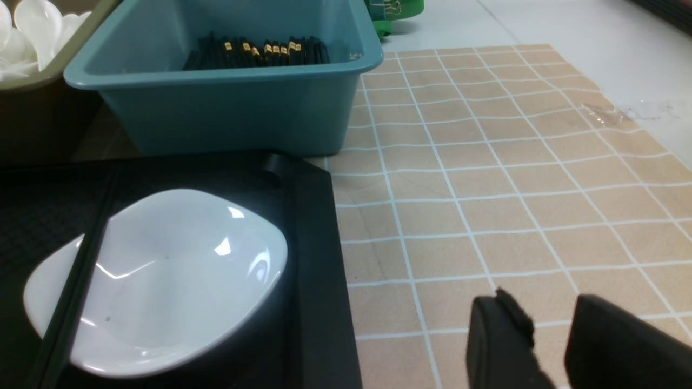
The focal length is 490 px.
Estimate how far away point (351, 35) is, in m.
0.445
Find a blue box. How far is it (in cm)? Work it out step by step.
Pixel: (270, 108)
Endpoints: (65, 78), (358, 78)
Size in pixels = 358 - 65 = 293 px
Actual size: about 20.8 cm
Distance from the camera = focal length * actual size / size in pixels = 490 * 20.8 / 293 = 34.8 cm
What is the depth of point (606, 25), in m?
0.708
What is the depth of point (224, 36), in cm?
59.5
